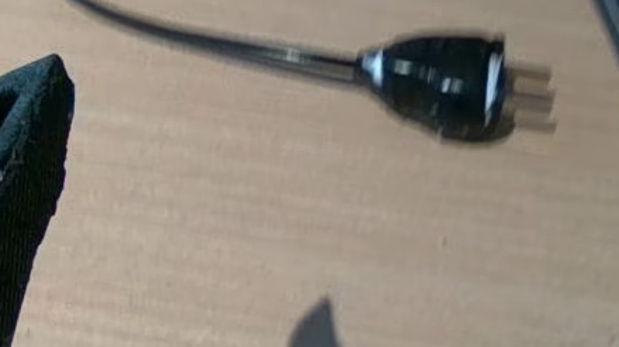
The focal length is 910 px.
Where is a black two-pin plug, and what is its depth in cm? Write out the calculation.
Position in the image: (448, 80)
Opposite edges: (455, 35), (455, 139)
Size in pixels = 139 - 35 = 104 px
Real size ≈ 3.2 cm
Distance = focal length * real size / size in pixels = 910 * 3.2 / 104 = 28.0 cm
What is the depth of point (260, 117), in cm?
28.6
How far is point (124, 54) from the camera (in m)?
0.30
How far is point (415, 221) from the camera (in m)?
0.27
